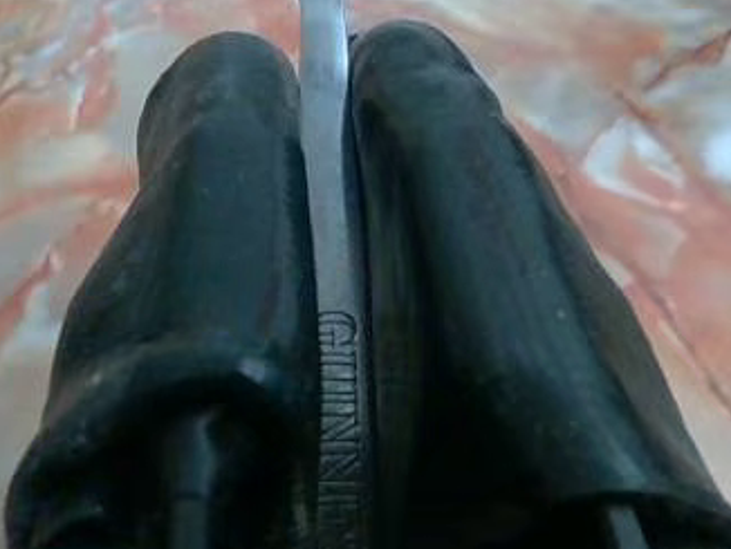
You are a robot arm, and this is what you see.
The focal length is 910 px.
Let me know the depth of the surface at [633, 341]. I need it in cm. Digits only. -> 7.3
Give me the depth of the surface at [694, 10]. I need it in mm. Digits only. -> 374
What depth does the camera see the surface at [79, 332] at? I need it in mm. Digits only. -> 71
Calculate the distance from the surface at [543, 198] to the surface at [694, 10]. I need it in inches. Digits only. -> 13.4
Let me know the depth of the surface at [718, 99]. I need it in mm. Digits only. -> 314
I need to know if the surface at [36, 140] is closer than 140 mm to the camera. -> No.
